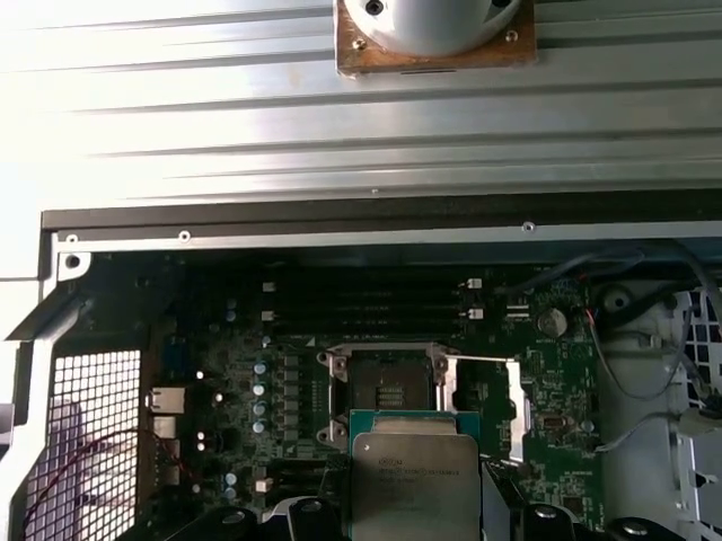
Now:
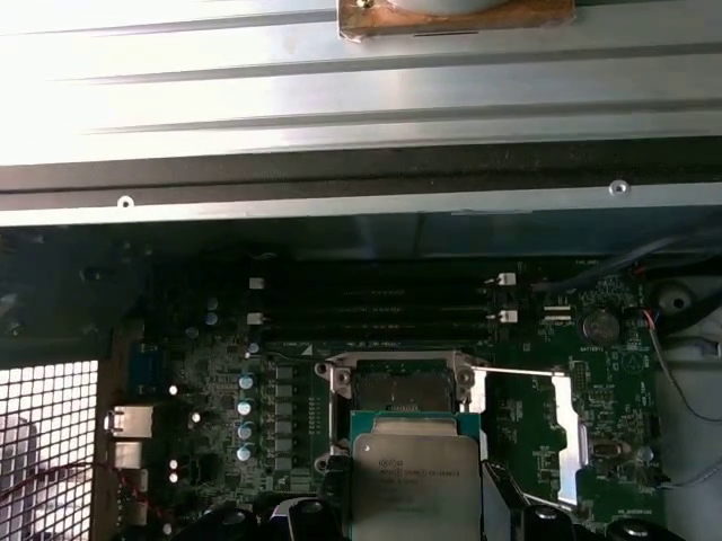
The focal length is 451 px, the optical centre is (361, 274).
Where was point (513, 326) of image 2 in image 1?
[480, 322]
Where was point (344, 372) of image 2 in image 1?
[341, 360]
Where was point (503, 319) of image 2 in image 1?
[471, 316]
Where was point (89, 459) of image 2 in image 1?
[135, 429]
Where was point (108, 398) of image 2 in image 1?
[148, 381]
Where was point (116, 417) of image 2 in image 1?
[154, 396]
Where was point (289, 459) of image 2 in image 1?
[296, 431]
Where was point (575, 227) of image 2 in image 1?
[522, 244]
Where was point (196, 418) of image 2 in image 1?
[219, 398]
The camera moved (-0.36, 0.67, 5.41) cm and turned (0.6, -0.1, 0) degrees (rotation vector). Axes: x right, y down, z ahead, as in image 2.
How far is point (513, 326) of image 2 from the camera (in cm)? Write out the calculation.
Match in image 1: (480, 322)
Lens distortion: small
With the camera's turn undone = (480, 322) rotated by (-0.6, 0.1, 0) degrees = (481, 327)
Parallax in x = 481 - 513 = -32 px
Pixels from centre = 481 - 361 = 120 px
Depth = (focal length × move right - pixels from centre × move ahead) / parallax = (451 × (-0.36) - 120 × 5.41) / (-32) = (-162.36 - 649.2) / (-32) = -811.56 / (-32) = 25.4 cm
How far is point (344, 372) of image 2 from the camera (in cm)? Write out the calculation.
Match in image 1: (341, 360)
Lens distortion: small
With the camera's turn undone = (341, 360) rotated by (-0.6, 0.1, 0) degrees = (342, 365)
Parallax in y = 365 - 372 = -7 px, too small to triangulate
Depth ≈ 25.8 cm
